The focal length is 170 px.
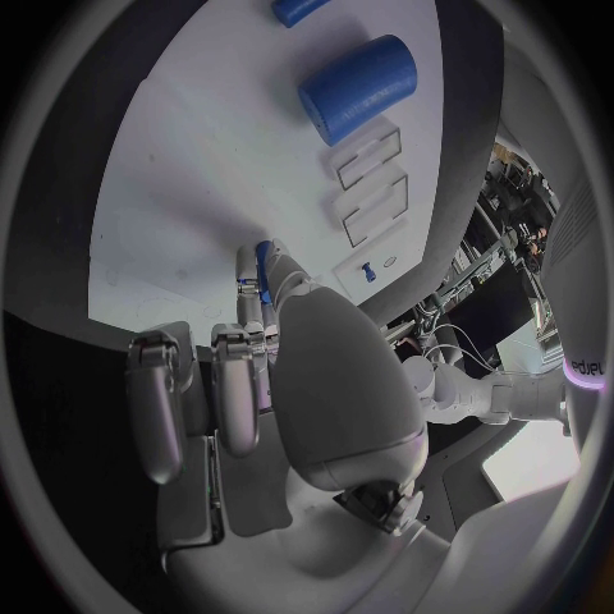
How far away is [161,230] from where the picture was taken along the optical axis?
3.82 inches

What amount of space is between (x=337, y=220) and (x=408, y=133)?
0.305ft

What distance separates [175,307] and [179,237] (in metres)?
0.088

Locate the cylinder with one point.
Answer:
[358, 87]

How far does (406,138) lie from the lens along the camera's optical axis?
0.336ft

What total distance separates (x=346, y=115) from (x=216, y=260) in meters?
0.133

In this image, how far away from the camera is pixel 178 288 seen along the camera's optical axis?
0.147 m

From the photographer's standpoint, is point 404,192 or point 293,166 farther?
point 404,192

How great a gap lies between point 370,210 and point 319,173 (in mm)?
55

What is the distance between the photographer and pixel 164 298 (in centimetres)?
14.8

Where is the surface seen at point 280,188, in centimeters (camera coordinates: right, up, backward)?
(-1.6, 6.9, -11.4)

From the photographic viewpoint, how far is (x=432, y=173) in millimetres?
138

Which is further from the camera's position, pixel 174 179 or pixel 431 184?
pixel 431 184

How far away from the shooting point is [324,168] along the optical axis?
11.1 centimetres

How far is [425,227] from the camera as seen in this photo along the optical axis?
21.6 centimetres

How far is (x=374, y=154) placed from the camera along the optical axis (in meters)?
0.109

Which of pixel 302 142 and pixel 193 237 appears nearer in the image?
pixel 302 142

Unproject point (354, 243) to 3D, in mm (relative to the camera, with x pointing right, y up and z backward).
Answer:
(52, 51, -163)
